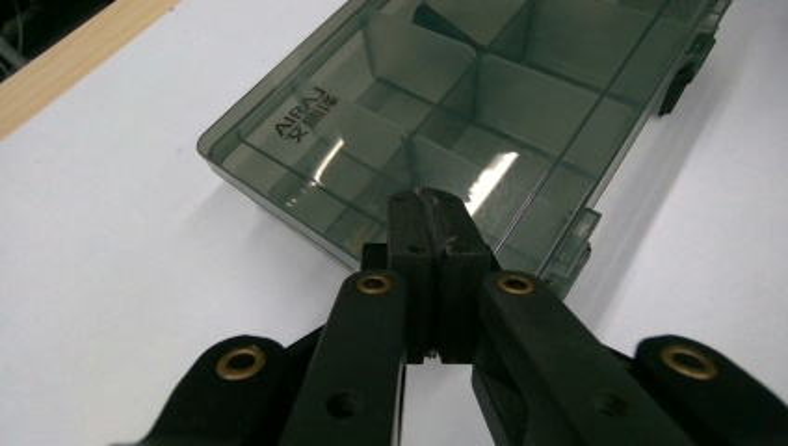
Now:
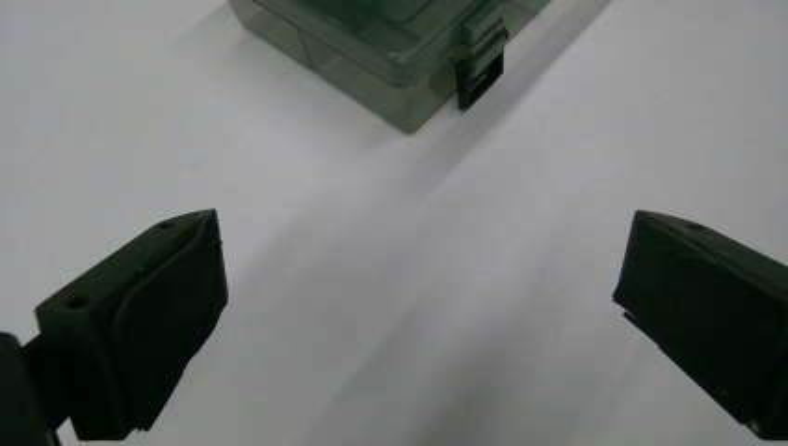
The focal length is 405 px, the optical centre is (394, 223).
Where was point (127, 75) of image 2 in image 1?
[130, 277]
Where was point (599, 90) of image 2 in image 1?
[690, 282]
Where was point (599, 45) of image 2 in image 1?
[676, 218]
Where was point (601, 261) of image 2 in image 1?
out of view
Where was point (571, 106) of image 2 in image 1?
[663, 308]
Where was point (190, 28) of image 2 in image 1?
[198, 209]
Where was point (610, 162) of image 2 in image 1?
hidden
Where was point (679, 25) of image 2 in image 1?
[763, 186]
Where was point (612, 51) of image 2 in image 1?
[693, 225]
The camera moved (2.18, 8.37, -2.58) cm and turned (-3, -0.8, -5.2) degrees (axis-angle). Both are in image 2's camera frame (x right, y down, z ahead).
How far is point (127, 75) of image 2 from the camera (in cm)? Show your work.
In image 1: (130, 277)
Lens distortion: small
Without the rotation = (130, 277) rotated by (3, 0.8, 5.2) degrees = (136, 232)
Disparity in y = 232 - 75 = 157 px
Pixels from centre = 232 - 223 = 9 px
Depth = (focal length × move down - pixels from centre × move ahead) / disparity = (405 × 8.37 - 9 × (-2.58)) / 157 = (3389.85 - (-23.22)) / 157 = 3413.07 / 157 = 21.7 cm
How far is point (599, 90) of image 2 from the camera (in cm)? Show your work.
In image 1: (690, 282)
Lens distortion: small
Without the rotation = (690, 282) rotated by (3, 0.8, 5.2) degrees = (691, 288)
Disparity in y = 288 - 90 = 198 px
Pixels from centre = 288 - 223 = 65 px
Depth = (focal length × move down - pixels from centre × move ahead) / disparity = (405 × 8.37 - 65 × (-2.58)) / 198 = (3389.85 - (-167.7)) / 198 = 3557.55 / 198 = 18.0 cm
